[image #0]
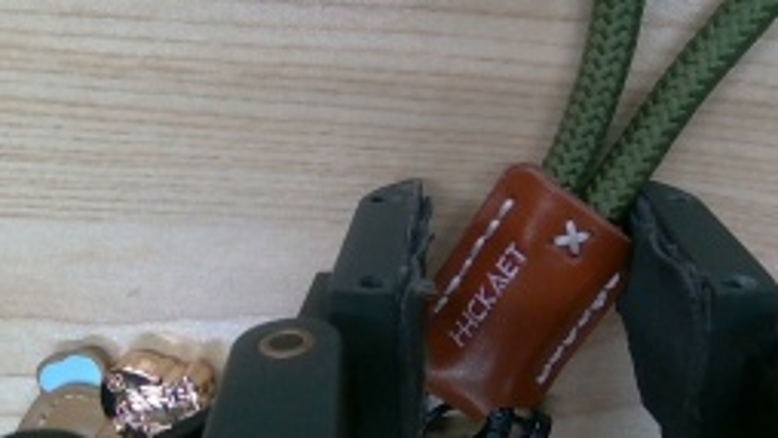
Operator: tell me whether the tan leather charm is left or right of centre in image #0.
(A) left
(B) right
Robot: (B)
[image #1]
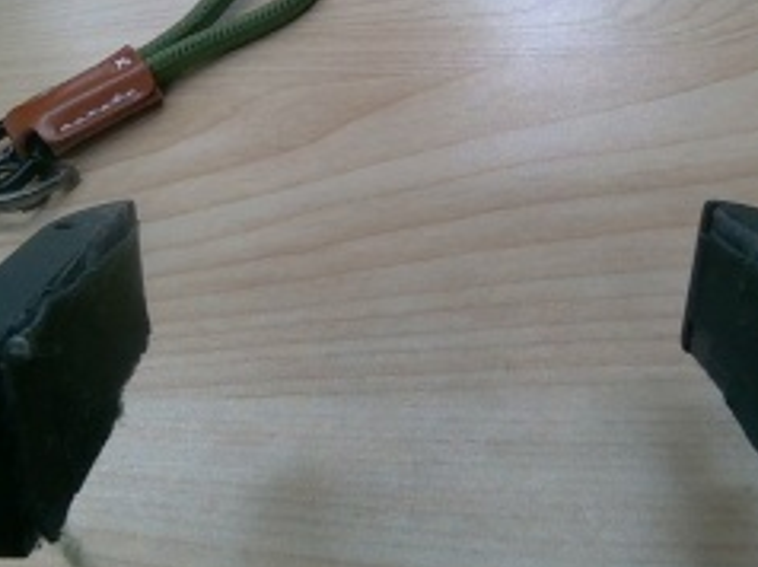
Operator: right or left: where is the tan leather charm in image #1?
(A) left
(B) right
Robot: (A)
